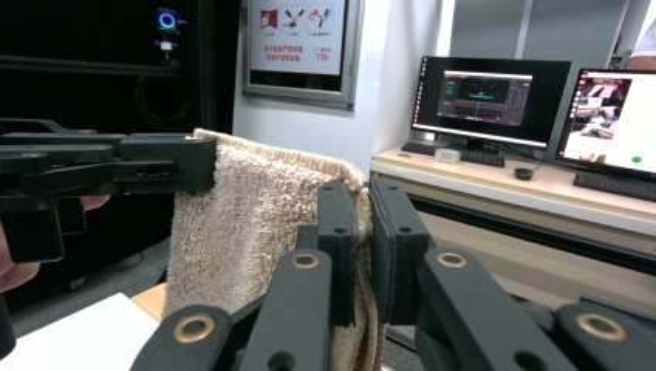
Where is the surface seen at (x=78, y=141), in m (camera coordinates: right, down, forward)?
(-0.117, -0.021, 0.157)

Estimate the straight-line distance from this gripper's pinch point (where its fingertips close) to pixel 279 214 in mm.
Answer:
34

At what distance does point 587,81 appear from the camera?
4.056ft

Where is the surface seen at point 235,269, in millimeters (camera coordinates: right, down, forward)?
(-40, 37, 149)

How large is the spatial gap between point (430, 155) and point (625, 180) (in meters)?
0.69

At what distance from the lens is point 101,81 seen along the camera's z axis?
1.25 meters

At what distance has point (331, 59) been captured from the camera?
4.536ft

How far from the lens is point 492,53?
1633 mm

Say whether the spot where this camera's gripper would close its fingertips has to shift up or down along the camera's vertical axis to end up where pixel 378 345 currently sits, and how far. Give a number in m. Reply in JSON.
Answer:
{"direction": "down", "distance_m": 0.036}

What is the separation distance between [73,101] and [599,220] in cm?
178.0

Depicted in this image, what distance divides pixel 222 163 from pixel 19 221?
0.08m

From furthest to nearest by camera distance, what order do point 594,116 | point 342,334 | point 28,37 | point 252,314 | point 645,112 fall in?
point 594,116, point 645,112, point 28,37, point 342,334, point 252,314

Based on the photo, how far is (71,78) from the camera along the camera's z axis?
1.17 meters

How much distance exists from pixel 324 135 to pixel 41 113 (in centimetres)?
102.1

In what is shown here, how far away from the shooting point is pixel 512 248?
3.928ft

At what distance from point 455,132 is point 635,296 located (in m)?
0.89

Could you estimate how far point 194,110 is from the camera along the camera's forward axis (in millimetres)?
1472

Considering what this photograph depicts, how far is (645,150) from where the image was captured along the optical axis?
1166 millimetres

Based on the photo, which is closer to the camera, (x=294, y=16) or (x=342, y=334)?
(x=342, y=334)

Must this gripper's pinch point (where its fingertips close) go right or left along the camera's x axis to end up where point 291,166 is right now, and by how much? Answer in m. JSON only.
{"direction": "left", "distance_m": 0.023}

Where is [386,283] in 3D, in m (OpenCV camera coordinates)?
(0.015, 0.024, 0.082)

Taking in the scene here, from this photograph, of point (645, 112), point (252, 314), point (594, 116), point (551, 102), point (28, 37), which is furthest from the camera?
point (551, 102)

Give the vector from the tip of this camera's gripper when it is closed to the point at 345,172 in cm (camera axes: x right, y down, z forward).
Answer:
(-0.2, -1.3, 0.7)

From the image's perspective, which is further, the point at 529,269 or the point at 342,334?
the point at 529,269

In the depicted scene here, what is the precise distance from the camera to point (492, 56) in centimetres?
163.8

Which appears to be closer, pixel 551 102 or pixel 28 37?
pixel 28 37

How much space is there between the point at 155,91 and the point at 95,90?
0.757ft
